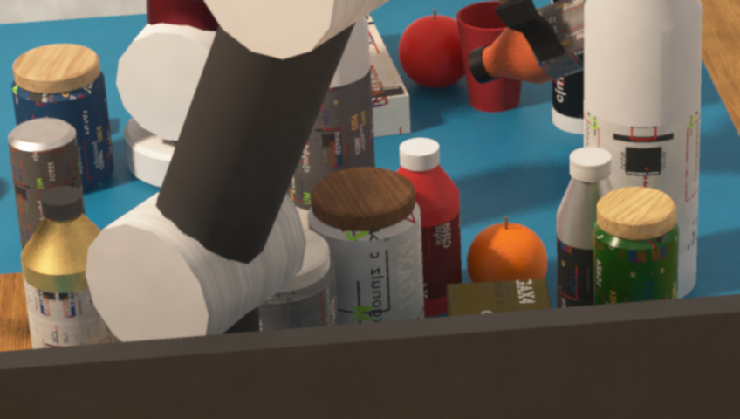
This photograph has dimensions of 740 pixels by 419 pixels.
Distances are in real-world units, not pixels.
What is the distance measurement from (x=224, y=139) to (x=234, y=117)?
0.73 inches

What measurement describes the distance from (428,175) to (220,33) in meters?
0.422

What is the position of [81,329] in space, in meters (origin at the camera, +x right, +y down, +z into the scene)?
(-0.210, 0.087, 1.714)

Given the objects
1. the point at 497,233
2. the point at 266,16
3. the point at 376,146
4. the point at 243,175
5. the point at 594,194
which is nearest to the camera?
the point at 266,16

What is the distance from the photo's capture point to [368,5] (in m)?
1.343

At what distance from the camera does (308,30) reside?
1.316 metres

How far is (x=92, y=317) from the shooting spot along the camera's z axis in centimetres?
171.3

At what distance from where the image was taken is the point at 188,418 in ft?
4.492

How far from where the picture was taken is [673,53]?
1.726 m

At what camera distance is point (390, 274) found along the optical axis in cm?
172.8

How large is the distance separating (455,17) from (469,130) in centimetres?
25.4

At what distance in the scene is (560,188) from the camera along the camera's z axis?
200.1cm

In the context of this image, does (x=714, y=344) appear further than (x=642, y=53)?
No

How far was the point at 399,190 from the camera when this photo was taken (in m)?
1.734

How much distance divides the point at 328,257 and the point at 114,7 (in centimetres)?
75.8

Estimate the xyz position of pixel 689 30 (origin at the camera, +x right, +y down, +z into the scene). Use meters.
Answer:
(0.235, -0.132, 1.727)
